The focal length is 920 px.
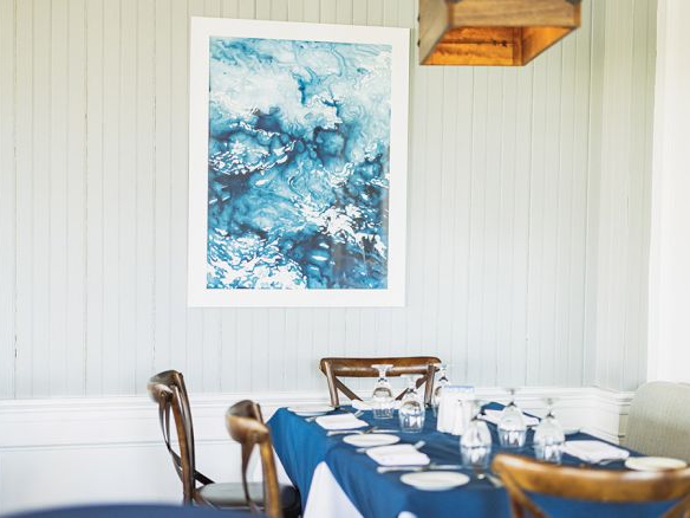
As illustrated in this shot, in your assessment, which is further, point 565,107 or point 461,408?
point 565,107

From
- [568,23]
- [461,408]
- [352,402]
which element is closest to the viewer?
[568,23]

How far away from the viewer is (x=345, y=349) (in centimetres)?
420

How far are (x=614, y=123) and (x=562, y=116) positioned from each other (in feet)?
0.82

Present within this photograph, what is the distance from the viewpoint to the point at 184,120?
4.02 m

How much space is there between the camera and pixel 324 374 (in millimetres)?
4085

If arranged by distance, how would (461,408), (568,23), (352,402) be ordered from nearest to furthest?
(568,23), (461,408), (352,402)

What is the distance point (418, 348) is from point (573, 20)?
213cm

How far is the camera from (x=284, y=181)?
13.4 ft

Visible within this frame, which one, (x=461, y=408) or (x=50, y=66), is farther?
(x=50, y=66)

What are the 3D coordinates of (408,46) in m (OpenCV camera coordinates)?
(0.29, -0.97, 4.18)

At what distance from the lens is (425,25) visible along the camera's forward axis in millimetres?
2750

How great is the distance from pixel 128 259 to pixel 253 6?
48.6 inches

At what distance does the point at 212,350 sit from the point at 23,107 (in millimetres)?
1301

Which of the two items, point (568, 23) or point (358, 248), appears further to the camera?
point (358, 248)

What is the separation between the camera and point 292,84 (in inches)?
160

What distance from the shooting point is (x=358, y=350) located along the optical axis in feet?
13.8

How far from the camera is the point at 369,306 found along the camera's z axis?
4.19m

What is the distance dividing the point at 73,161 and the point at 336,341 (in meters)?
1.38

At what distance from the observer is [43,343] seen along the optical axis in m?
3.94

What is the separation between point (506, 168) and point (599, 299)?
79 centimetres

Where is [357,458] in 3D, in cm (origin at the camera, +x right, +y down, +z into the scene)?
(4, 60, 275)

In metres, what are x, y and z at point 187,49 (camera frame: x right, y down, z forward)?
(-0.68, -0.91, 4.01)
